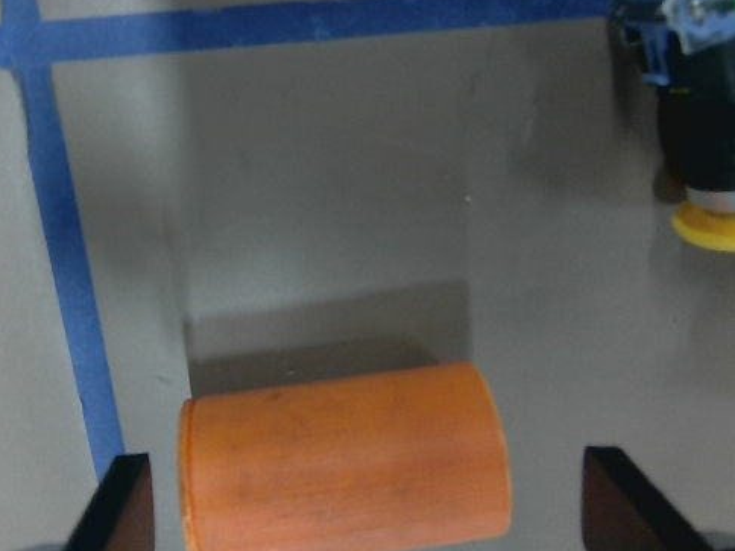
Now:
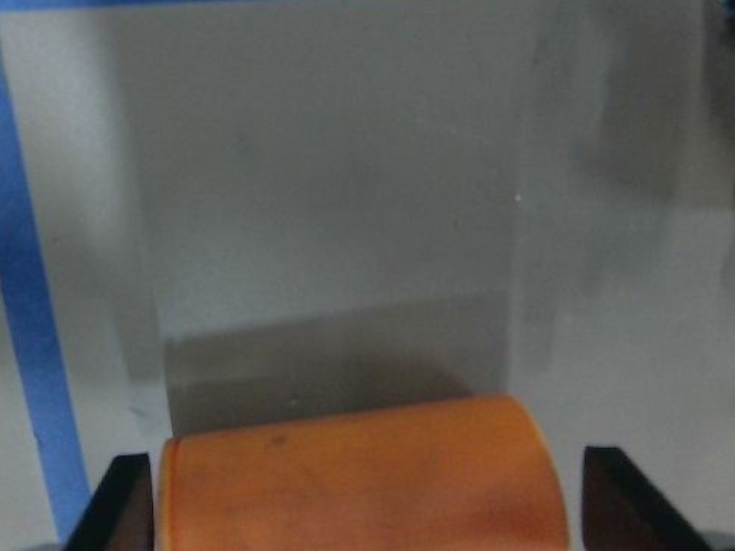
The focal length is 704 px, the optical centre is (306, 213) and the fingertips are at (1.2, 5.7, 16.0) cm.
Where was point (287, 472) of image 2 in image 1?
[281, 418]
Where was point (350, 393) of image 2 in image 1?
[336, 364]
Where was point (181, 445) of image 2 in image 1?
[197, 402]
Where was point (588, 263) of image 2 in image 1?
[531, 253]
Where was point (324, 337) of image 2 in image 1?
[314, 317]
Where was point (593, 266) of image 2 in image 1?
[535, 255]
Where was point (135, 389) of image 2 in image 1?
[161, 361]
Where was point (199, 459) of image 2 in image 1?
[211, 410]
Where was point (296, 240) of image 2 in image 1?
[288, 237]
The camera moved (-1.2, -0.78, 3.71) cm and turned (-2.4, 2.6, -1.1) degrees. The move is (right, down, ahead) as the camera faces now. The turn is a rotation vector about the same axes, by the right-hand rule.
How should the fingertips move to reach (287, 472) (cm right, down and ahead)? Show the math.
Same point in image 1: (281, 418)
Lens distortion: small
Corrected for the turn = (281, 418) rotated by (2.4, -2.6, 1.1) degrees = (246, 386)
Shift in y = 386 − 472 = -86 px
Pixels from centre = 386 − 213 = 173 px
Depth = (focal length × move down − pixels from centre × move ahead) / shift = (704 × (-0.78) − 173 × 3.71) / (-86) = (-549.12 − 641.83) / (-86) = -1190.95 / (-86) = 13.8 cm
Right of the camera = (x − centre x) × depth / focal length = (287 − 306) × 13.8 / 704 = -0.4 cm
Down from the camera = (y − centre y) × depth / focal length = (472 − 213) × 13.8 / 704 = 5.1 cm
From the fingertips = (right, down, depth) − fingertips = (-0.4, 5.1, 13.8) − (1.2, 5.7, 16.0) = (-1.6, -0.6, -2.2) cm
Is that point where the fingertips would close? yes
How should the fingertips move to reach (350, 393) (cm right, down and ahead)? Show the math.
Same point in image 1: (336, 364)
Lens distortion: small
Corrected for the turn = (336, 364) rotated by (2.4, -2.6, 1.1) degrees = (301, 334)
Shift in y = 334 − 393 = -59 px
Pixels from centre = 334 − 213 = 121 px
Depth = (focal length × move down − pixels from centre × move ahead) / shift = (704 × (-0.78) − 121 × 3.71) / (-59) = (-549.12 − 448.91) / (-59) = -998.03 / (-59) = 16.9 cm
Right of the camera = (x − centre x) × depth / focal length = (350 − 306) × 16.9 / 704 = 1.1 cm
Down from the camera = (y − centre y) × depth / focal length = (393 − 213) × 16.9 / 704 = 4.3 cm
From the fingertips = (right, down, depth) − fingertips = (1.1, 4.3, 16.9) − (1.2, 5.7, 16.0) = (-0.1, -1.4, 0.9) cm
Is that point where the fingertips would close? maybe
